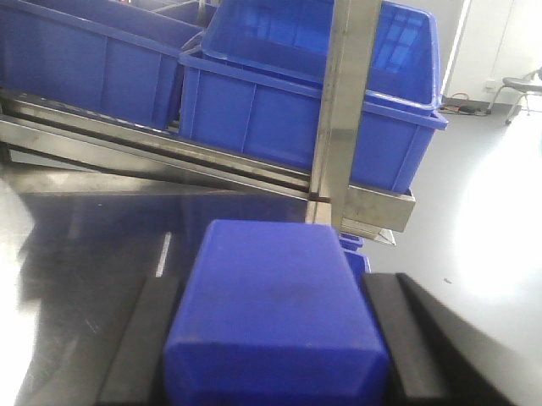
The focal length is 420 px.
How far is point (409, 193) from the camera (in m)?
0.768
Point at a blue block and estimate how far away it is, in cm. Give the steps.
Location: (273, 329)
Endpoints: (178, 313), (370, 313)
Apparent span = 370 - 178 = 192 px
Real span ≈ 3.8 cm
Depth = focal length * real span / apparent span = 420 * 3.8 / 192 = 8.3 cm
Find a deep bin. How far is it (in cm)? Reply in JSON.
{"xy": [277, 37], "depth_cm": 100.2}
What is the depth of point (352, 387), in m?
0.076
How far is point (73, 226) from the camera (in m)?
0.579
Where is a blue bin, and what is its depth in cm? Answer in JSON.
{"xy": [102, 57], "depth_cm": 76.8}
